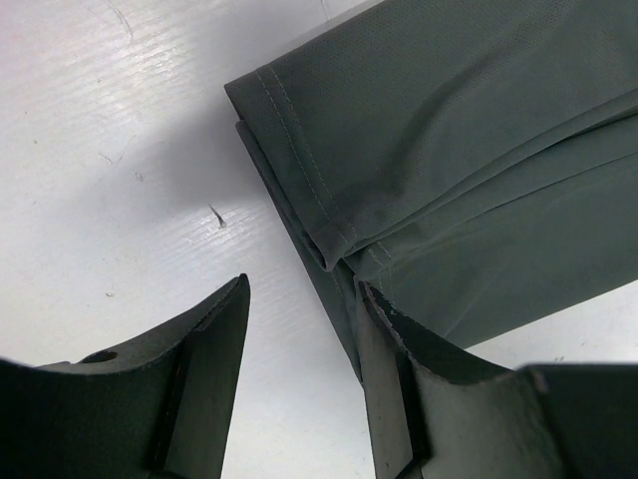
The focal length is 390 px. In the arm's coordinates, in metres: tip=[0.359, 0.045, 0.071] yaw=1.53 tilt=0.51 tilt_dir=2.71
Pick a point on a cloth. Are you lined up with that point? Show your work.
Cloth: pixel (444, 147)
Where the gripper would land: (283, 231)
Offset right in the picture ~ 0.079 m
Offset up in the picture ~ 0.042 m
Picture right, in the arm's axes = (cos(yaw), sin(yaw)) = (cos(1.53), sin(1.53)) = (0.041, 0.999)
Picture up, in the arm's axes = (-sin(yaw), cos(yaw)) = (-0.999, 0.041)
Move = offset right * picture right + offset up * picture up = 0.079 * (0.041, 0.999) + 0.042 * (-0.999, 0.041) = (-0.039, 0.081) m
Goal = tip + move = (0.359, 0.045) + (-0.039, 0.081) = (0.320, 0.126) m
Length of the move = sqrt((-0.039)**2 + 0.081**2) = 0.090 m
Lined up (within 0.02 m)? 0.090 >= 0.02, so no
